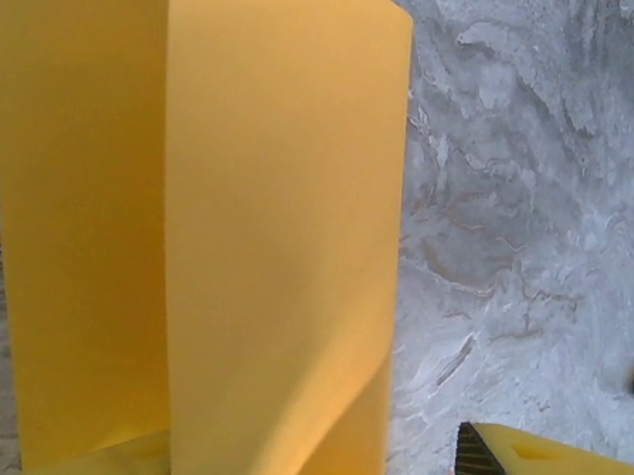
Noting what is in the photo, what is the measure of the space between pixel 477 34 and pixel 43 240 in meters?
0.138

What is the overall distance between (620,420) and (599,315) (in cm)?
10.6

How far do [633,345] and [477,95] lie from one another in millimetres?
250

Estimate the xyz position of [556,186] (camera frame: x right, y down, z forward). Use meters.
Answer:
(0.099, -0.021, 0.226)

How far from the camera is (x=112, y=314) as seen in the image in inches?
3.89

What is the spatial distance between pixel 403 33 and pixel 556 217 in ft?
0.407

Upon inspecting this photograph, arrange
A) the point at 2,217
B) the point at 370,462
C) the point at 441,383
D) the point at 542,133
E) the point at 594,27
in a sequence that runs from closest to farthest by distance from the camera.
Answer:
the point at 2,217 < the point at 370,462 < the point at 441,383 < the point at 542,133 < the point at 594,27

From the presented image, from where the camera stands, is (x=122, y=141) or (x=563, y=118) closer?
(x=122, y=141)

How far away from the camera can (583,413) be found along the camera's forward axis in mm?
291

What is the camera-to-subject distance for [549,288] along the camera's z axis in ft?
0.772

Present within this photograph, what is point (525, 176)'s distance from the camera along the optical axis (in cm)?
20.5

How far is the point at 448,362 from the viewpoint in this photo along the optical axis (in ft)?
0.602

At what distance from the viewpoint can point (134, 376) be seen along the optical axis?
103 mm

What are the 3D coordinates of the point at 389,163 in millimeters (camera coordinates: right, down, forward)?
(19, -19, 145)

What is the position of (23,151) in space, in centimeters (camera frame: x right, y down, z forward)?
(-4.5, -1.3, 8.6)

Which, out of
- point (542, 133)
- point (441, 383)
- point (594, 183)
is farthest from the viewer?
point (594, 183)

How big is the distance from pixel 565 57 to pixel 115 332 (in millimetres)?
198

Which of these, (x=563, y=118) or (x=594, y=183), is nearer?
(x=563, y=118)

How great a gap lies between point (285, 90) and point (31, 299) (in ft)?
0.182

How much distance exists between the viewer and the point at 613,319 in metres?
0.305

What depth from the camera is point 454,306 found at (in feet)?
0.594

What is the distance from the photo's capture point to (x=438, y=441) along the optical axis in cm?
18.6
